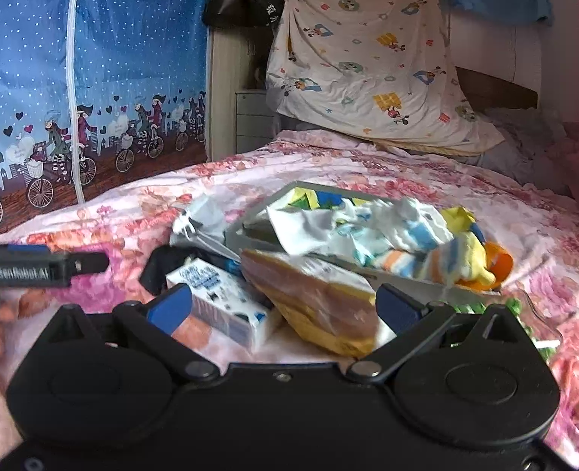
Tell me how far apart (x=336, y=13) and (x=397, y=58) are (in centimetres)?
45.4

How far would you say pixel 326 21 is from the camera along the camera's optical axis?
1255mm

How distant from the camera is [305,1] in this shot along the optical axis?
4.034 feet

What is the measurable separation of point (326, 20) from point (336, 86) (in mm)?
494

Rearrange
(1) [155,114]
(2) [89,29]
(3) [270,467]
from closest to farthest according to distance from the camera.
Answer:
(3) [270,467], (2) [89,29], (1) [155,114]

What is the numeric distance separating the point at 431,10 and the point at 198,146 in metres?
1.60

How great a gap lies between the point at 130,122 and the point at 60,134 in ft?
1.07

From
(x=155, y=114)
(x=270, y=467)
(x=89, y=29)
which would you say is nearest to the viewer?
(x=270, y=467)

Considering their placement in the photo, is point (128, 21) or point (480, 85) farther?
point (480, 85)

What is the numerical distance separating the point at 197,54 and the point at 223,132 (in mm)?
522

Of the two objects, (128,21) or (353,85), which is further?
(353,85)

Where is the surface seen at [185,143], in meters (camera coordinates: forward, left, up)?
(1.297, 0.521, 0.460)

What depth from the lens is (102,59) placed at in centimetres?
68.0

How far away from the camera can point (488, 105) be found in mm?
1302

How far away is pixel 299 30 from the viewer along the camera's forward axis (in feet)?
4.18

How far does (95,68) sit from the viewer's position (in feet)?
2.19

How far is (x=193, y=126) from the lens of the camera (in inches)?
51.95

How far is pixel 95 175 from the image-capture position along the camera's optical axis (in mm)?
818

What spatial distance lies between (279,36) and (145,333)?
5.207ft

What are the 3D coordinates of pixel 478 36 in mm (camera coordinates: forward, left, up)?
(1144, -1196, 1253)

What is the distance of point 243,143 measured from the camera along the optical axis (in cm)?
160.7

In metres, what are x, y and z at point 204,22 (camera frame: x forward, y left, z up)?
(1.103, 0.444, 1.096)
